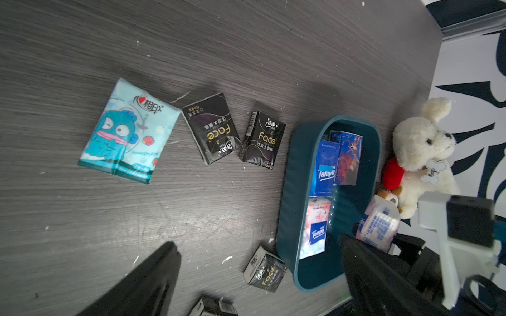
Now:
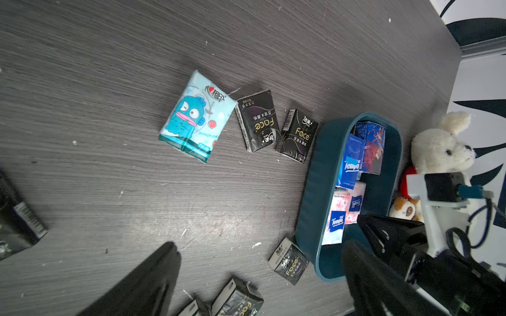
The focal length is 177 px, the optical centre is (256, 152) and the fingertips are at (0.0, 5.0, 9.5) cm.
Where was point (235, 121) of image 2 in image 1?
[186, 131]
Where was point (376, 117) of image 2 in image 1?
[351, 120]
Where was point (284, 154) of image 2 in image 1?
[248, 162]
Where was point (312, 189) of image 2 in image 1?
[286, 198]
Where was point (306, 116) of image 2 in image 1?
[270, 118]
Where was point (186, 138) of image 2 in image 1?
[117, 160]
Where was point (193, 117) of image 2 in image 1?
[121, 134]
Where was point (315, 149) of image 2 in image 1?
[287, 151]
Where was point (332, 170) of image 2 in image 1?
[305, 180]
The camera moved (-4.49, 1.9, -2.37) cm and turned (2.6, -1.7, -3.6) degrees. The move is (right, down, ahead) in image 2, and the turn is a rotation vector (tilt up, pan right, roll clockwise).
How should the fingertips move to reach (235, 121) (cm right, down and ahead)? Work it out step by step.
Same point in image 1: (186, 131)
Lens distortion: small
Corrected for the turn = (186, 131) rotated by (-2.6, 1.7, 3.6) degrees = (193, 135)
Parallax in x = 193 − 235 = -42 px
Pixels from centre = 193 − 256 = -63 px
Depth = (focal length × move right − pixels from centre × move ahead) / parallax = (177 × (-4.49) − (-63) × (-2.37)) / (-42) = (-794.73 − 149.31) / (-42) = -944.04 / (-42) = 22.5 cm
Right of the camera ≈ -2.8 cm
Down from the camera ≈ -3.7 cm
Offset = (right, down, depth) − fingertips = (-2.8, -3.7, 22.5) − (0.0, 5.0, 9.5) = (-2.8, -8.7, 13.0) cm
Between the fingers? no
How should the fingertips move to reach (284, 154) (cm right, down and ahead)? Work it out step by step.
Same point in image 1: (248, 162)
Lens distortion: small
Corrected for the turn = (248, 162) rotated by (-2.6, 1.7, 3.6) degrees = (252, 170)
Parallax in x = 252 − 284 = -32 px
Pixels from centre = 252 − 256 = -4 px
Depth = (focal length × move right − pixels from centre × move ahead) / parallax = (177 × (-4.49) − (-4) × (-2.37)) / (-32) = (-794.73 − 9.48) / (-32) = -804.21 / (-32) = 25.1 cm
Right of the camera = (x − centre x) × depth / focal length = (284 − 256) × 25.1 / 177 = 4.0 cm
Down from the camera = (y − centre y) × depth / focal length = (154 − 152) × 25.1 / 177 = 0.3 cm
Offset = (right, down, depth) − fingertips = (4.0, 0.3, 25.1) − (0.0, 5.0, 9.5) = (4.0, -4.7, 15.6) cm
Between the fingers? no
